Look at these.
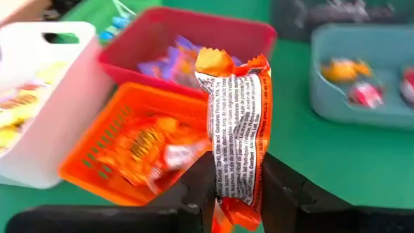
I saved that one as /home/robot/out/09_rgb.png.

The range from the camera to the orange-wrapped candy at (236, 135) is 8.8 cm.
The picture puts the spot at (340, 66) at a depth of 27.4 cm.
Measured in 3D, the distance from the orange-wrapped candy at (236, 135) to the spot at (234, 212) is 3.2 cm.
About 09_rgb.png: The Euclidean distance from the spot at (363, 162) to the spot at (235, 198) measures 20.2 cm.
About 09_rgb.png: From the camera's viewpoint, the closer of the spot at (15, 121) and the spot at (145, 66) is the spot at (15, 121).
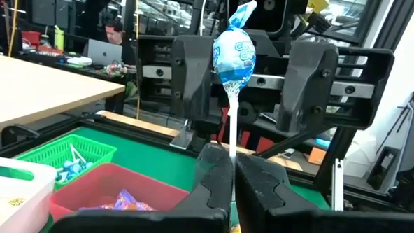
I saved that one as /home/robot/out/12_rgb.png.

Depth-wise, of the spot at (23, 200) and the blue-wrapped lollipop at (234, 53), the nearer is the blue-wrapped lollipop at (234, 53).
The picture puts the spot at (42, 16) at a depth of 284.4 cm.
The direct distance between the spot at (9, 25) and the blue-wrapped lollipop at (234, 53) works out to 242.0 cm.
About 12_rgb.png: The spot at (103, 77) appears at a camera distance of 173.2 cm.
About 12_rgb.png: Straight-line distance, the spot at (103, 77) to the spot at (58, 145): 141.7 cm.
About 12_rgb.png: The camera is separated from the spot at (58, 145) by 45.3 cm.
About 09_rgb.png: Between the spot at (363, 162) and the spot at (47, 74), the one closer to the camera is the spot at (363, 162).
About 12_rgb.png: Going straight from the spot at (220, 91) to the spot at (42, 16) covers 360.3 cm.
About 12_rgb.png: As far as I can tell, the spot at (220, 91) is 18.5 cm from the camera.
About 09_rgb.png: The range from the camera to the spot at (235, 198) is 9.0 cm.
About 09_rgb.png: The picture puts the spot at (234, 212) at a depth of 9.1 cm.
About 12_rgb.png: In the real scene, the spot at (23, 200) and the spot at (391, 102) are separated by 350.1 cm, point to point.
